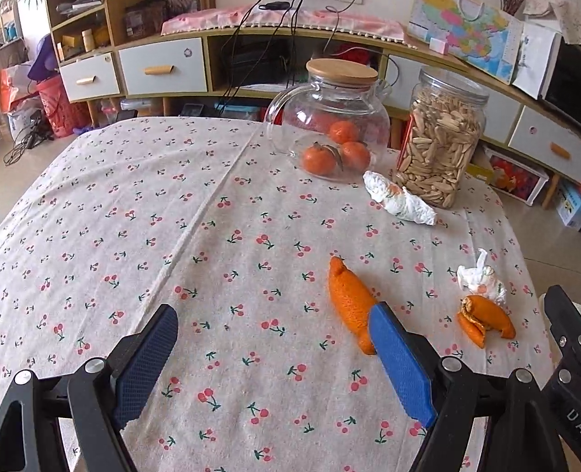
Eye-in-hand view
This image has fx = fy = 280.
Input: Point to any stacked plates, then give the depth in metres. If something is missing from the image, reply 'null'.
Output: null
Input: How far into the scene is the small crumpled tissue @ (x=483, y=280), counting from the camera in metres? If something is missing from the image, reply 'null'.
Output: 0.215 m.
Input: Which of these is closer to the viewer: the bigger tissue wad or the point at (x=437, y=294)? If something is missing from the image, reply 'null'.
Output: The point at (x=437, y=294).
